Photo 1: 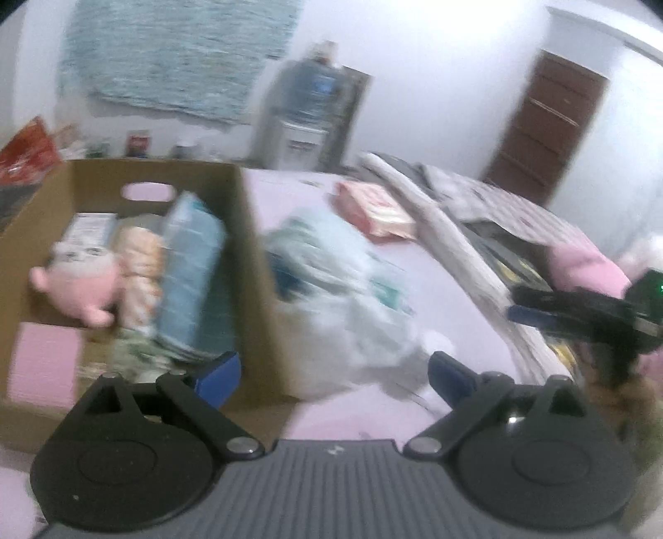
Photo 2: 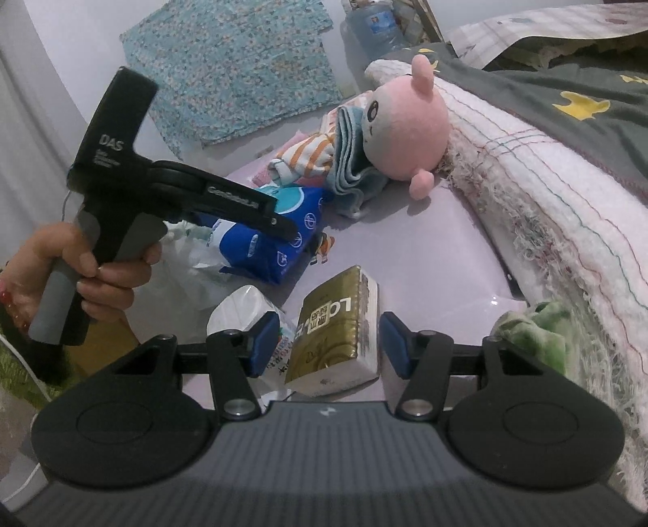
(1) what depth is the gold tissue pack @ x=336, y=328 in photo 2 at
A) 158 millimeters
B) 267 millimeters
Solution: A) 158 millimeters
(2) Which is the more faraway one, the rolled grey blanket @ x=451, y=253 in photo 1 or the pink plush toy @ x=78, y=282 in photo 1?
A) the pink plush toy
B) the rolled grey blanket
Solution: B) the rolled grey blanket
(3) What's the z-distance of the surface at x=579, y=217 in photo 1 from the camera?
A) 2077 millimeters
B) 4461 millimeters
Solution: A) 2077 millimeters
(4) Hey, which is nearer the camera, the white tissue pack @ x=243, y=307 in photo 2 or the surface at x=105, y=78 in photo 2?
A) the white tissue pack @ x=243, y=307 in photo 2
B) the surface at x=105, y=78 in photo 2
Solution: A) the white tissue pack @ x=243, y=307 in photo 2
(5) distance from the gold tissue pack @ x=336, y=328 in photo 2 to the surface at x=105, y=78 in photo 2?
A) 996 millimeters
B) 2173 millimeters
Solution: B) 2173 millimeters
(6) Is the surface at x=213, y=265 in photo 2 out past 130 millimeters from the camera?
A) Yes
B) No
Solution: A) Yes
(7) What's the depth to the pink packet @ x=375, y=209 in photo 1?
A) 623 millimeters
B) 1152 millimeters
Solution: A) 623 millimeters
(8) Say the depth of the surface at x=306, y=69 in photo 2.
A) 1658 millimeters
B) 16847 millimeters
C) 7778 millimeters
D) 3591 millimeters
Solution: A) 1658 millimeters
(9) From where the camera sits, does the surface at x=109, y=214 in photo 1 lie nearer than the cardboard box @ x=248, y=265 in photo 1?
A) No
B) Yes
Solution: A) No
